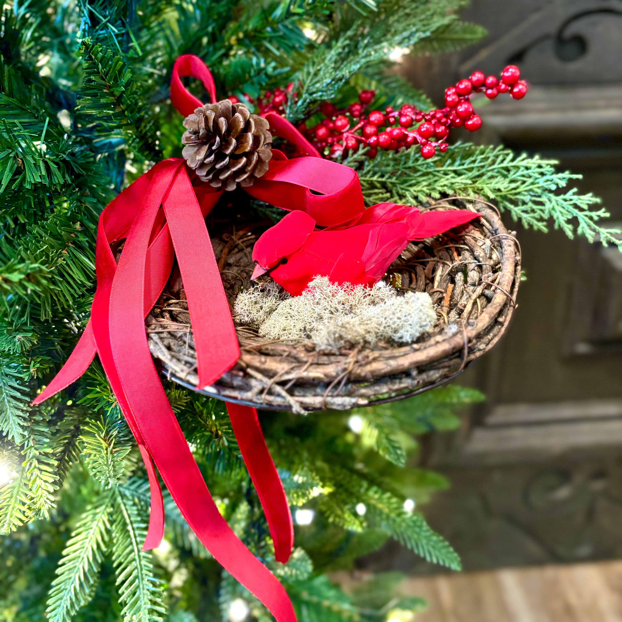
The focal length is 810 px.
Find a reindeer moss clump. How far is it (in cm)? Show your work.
Location: (336, 314)
Opposite edges: (235, 310), (435, 318)
Apparent size = sqrt((435 - 235)^2 + (318 - 310)^2) = 200 px
True size: about 10.8 cm
Depth = focal length * true size / apparent size = 810 * 10.8 / 200 = 43.7 cm
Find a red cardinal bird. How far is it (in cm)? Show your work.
Location: (346, 244)
Opposite edges: (257, 264), (477, 216)
Apparent size = sqrt((477 - 257)^2 + (264 - 216)^2) = 225 px
True size: about 13.0 cm
Depth = focal length * true size / apparent size = 810 * 13.0 / 225 = 46.8 cm
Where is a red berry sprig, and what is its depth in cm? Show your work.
Location: (407, 117)
Opposite edges: (312, 141), (525, 91)
Apparent size = sqrt((525 - 312)^2 + (141 - 91)^2) = 219 px
True size: about 13.1 cm
Depth = focal length * true size / apparent size = 810 * 13.1 / 219 = 48.5 cm
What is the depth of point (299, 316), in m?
0.440
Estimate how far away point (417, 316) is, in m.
0.405
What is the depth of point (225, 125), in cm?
45.5
